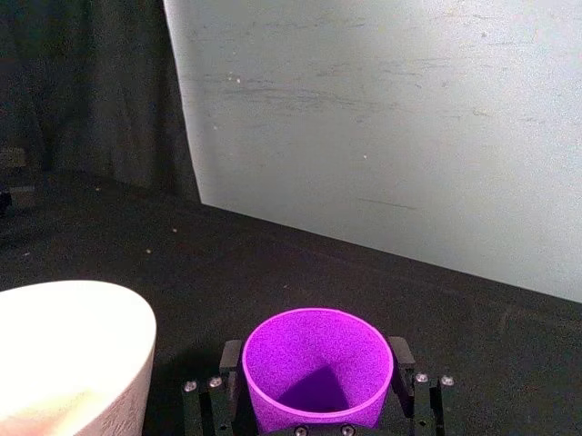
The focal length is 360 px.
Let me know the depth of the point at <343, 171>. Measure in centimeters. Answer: 74.8 centimeters
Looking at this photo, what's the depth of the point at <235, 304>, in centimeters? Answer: 34.2 centimeters
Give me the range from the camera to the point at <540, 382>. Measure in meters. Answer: 0.250 meters
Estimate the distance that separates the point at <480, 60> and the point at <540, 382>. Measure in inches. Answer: 19.2 inches
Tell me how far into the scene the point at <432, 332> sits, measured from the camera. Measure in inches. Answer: 11.7 inches
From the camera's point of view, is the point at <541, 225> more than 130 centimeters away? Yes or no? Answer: no
